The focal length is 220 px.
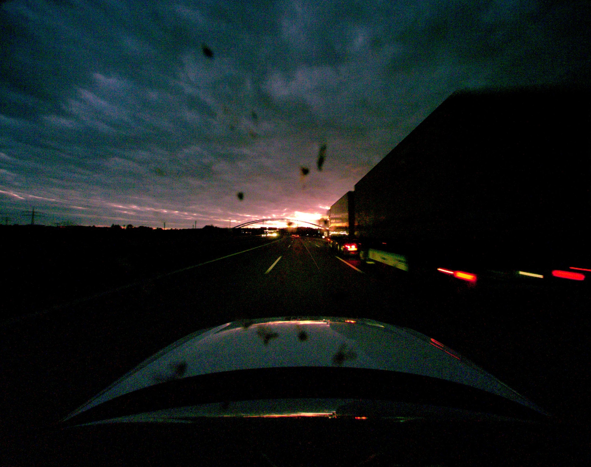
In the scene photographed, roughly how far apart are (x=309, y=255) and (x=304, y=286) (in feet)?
31.0

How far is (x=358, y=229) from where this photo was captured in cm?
1179

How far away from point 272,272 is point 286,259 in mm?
4297

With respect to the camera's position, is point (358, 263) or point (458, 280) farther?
point (358, 263)

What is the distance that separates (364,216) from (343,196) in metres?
4.89

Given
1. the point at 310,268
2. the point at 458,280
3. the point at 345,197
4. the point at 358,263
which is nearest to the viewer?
the point at 458,280

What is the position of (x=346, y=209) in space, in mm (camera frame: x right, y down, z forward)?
(2818, -1338, 13433)

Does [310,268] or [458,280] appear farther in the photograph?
[310,268]

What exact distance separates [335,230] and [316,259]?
17.4 ft

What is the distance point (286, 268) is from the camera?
32.0ft

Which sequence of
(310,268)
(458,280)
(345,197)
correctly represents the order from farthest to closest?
(345,197)
(310,268)
(458,280)

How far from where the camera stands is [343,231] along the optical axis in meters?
14.2

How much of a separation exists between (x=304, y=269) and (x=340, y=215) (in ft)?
21.8

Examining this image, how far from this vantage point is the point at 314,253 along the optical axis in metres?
17.1

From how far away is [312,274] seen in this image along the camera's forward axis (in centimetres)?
826

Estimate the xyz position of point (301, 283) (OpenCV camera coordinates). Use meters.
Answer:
(0.06, 1.55, 6.82)

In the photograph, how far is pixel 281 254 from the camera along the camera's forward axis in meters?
16.6

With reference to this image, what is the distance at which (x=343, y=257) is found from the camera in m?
13.8

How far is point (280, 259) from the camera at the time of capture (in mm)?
13241

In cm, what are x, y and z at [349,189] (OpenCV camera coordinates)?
(275, -234, 1219)

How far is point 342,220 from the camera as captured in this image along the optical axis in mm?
14412

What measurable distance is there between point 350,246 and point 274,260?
14.3ft
